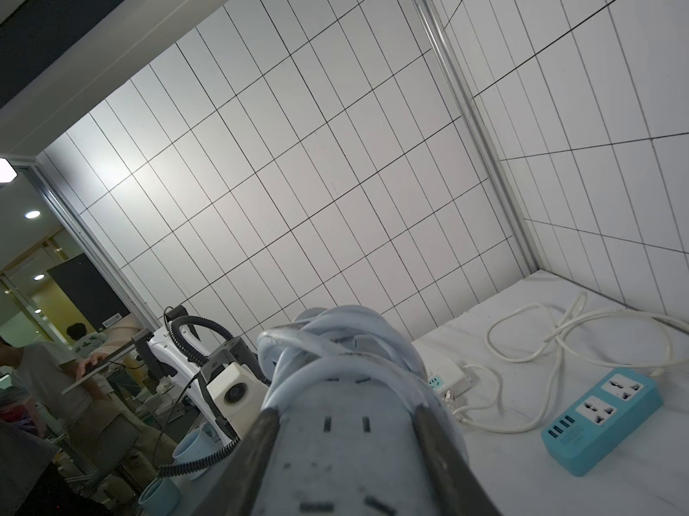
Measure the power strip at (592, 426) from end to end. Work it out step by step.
Actual span ≈ 16.6 cm
Edge pixels: (555, 459), (648, 377)
Span in the image = √((648 − 555)² + (459 − 377)²) = 124 px
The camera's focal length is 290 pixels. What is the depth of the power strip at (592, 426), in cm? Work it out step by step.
Depth = focal length × actual span ÷ span in the image = 290 × 16.6 ÷ 124 = 38.8 cm
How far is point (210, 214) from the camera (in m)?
0.787
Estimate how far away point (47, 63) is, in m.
1.820
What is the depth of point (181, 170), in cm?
76.1
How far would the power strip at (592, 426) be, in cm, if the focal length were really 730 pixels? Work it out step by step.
Depth = focal length × actual span ÷ span in the image = 730 × 16.6 ÷ 124 = 97.7 cm
